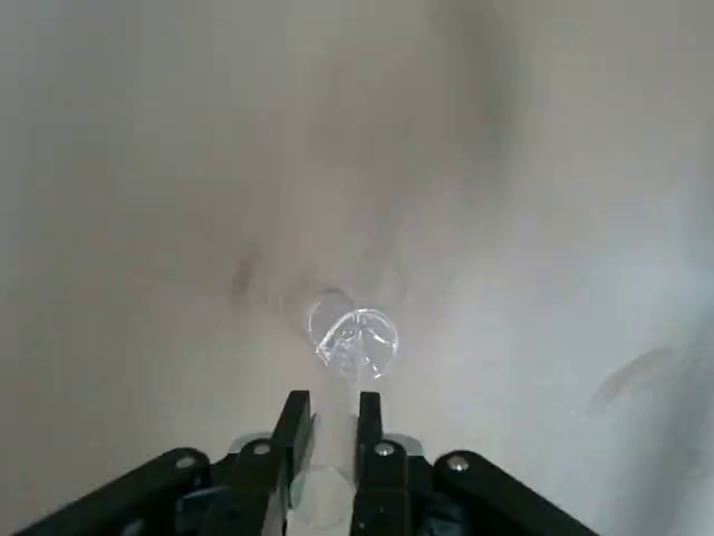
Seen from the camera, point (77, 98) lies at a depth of 0.244 metres.
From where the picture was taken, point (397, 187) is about 0.323 metres away.
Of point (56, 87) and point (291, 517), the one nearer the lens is point (56, 87).
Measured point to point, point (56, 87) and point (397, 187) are 0.218 metres apart.
